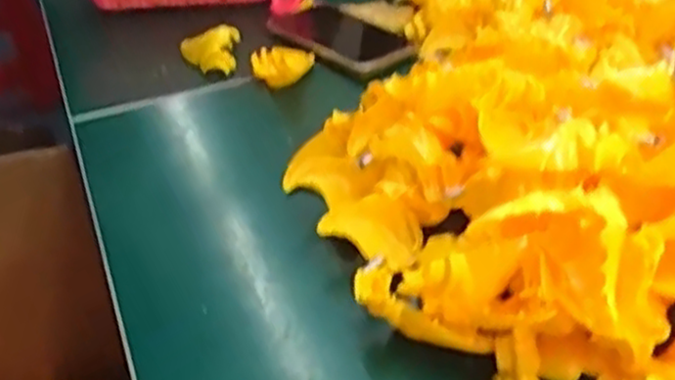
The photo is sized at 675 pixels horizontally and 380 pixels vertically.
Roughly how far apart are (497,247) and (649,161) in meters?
0.096

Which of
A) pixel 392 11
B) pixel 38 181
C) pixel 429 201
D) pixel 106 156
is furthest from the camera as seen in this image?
pixel 38 181

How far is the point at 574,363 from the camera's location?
1.274 feet

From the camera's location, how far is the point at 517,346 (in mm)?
389

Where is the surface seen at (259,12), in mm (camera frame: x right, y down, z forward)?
(-82, -188, 821)

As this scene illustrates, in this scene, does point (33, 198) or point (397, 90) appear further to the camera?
point (33, 198)

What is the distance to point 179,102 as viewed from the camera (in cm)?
68.2

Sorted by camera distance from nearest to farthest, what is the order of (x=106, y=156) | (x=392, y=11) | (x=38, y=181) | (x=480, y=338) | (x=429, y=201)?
1. (x=480, y=338)
2. (x=429, y=201)
3. (x=106, y=156)
4. (x=392, y=11)
5. (x=38, y=181)

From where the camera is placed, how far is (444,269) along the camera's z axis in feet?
1.315

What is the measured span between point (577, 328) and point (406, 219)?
0.447 ft

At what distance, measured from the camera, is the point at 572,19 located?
675mm

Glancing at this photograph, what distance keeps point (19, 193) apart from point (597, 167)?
0.692m

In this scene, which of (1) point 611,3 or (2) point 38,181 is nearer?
(1) point 611,3

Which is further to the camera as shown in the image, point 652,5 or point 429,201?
point 652,5

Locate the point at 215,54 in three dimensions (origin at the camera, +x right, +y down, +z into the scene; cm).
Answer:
(-10.9, -12.1, 68.9)

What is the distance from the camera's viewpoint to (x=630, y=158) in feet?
1.374

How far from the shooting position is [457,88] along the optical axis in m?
0.516

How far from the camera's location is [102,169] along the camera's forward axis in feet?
2.207

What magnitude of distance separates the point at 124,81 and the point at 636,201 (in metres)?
0.604

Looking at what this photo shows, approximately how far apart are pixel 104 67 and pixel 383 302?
0.534 meters

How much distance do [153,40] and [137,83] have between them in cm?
5.8

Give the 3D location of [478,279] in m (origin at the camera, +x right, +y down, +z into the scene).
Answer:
(0.072, 0.046, 0.403)

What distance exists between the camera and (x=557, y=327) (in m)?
0.386
